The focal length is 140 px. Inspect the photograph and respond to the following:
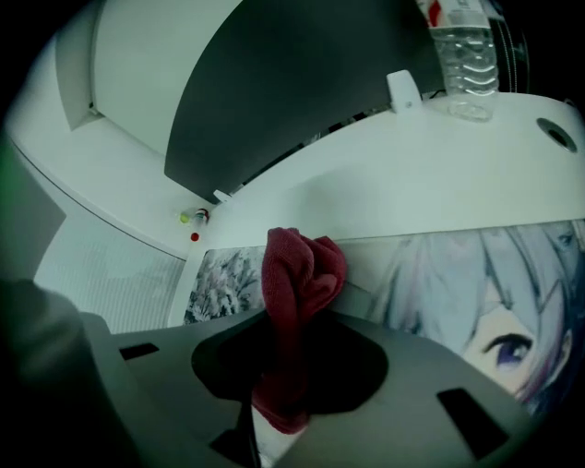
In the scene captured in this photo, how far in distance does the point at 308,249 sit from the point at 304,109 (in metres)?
0.226

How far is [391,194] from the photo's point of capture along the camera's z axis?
0.105 metres

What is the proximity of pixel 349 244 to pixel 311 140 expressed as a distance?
236 mm

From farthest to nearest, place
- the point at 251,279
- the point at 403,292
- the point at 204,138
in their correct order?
the point at 204,138 → the point at 251,279 → the point at 403,292

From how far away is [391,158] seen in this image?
0.119 meters

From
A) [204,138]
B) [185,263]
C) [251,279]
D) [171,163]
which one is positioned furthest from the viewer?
[185,263]

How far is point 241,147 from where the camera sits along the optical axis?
0.265m

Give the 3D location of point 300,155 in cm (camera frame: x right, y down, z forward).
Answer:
(1.5, -15.6, 25.7)

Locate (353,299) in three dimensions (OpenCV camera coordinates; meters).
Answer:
(0.044, 0.047, 0.090)

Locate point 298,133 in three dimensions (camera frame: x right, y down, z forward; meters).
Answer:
(0.011, -0.181, 0.221)

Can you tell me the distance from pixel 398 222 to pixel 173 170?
0.569 metres

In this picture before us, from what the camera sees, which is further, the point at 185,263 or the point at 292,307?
the point at 185,263

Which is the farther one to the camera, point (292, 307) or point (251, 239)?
point (251, 239)

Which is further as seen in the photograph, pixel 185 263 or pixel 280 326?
pixel 185 263

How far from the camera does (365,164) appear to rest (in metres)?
0.138

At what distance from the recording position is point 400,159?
11.1 cm

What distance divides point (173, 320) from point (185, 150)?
1.920 ft

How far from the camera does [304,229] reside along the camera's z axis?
0.156 m

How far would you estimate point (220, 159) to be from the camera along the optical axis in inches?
11.92

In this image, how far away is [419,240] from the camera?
0.077 metres

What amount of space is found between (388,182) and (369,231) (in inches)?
2.11

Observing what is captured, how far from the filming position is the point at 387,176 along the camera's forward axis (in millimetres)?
115

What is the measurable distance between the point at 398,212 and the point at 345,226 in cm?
4.6
